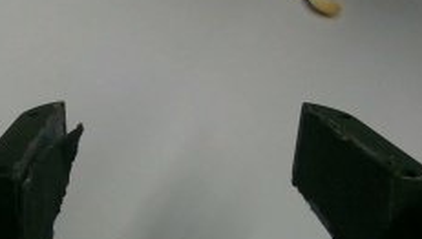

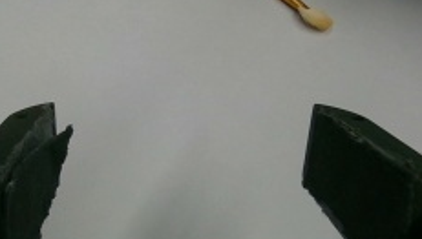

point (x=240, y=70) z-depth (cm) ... 25.8
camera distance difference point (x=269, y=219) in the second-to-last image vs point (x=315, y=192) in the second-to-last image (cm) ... 9.7
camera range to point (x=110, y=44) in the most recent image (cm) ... 24.6
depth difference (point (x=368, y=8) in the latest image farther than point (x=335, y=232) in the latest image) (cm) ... 13.1
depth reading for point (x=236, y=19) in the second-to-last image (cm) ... 28.0
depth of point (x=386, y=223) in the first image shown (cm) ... 7.7
